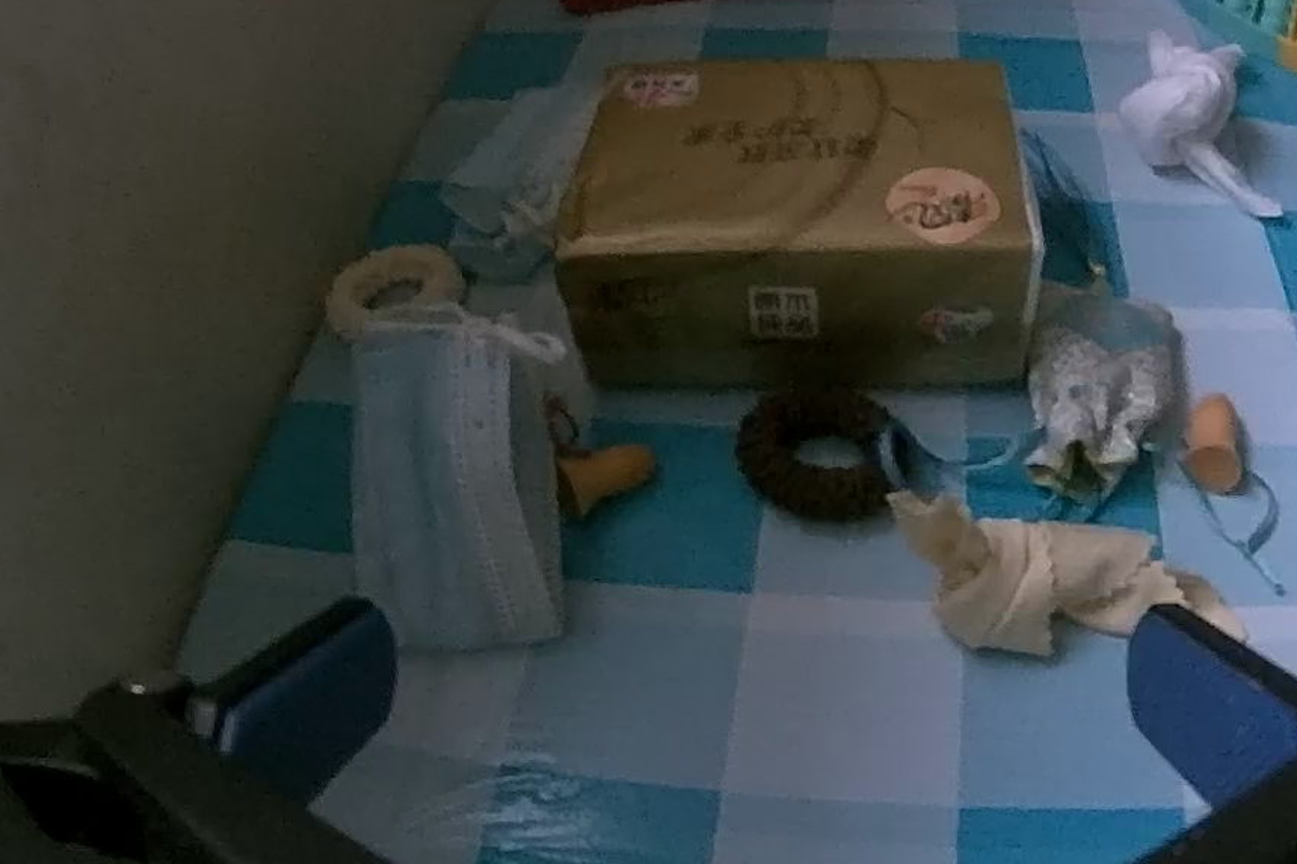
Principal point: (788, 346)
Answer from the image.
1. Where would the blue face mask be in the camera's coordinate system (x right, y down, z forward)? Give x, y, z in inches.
(-3.0, 1.4, 10.7)
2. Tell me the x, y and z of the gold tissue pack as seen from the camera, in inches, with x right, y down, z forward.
(0.4, -1.3, 12.2)
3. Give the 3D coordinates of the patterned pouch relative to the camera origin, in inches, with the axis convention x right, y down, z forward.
(3.8, 0.5, 12.3)
